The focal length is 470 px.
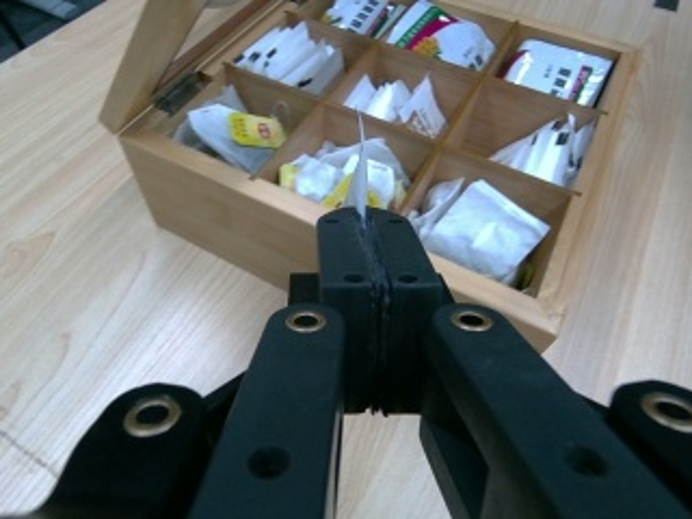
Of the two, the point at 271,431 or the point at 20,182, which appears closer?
the point at 271,431

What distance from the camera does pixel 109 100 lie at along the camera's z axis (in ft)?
0.718

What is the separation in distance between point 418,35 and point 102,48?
0.285 metres

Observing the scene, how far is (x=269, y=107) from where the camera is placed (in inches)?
11.01

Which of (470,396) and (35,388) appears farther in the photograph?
(35,388)

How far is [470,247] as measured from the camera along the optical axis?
0.217m

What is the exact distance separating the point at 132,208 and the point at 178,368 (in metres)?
0.121

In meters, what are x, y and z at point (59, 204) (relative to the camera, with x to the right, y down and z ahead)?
(-0.191, -0.037, 0.303)

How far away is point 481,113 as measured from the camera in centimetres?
29.7

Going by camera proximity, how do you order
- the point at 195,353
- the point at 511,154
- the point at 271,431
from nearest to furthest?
1. the point at 271,431
2. the point at 195,353
3. the point at 511,154

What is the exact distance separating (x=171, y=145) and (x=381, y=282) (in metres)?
0.186

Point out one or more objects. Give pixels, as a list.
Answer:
- packet (362, 176)

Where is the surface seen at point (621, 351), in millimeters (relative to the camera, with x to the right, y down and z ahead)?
(152, 51, 264)

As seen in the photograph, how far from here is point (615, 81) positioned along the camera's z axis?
28.2 centimetres

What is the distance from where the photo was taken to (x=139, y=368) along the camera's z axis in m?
0.242

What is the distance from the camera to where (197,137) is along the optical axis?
245 millimetres

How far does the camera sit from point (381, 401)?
8.8cm

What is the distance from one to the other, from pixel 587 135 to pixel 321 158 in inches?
5.79
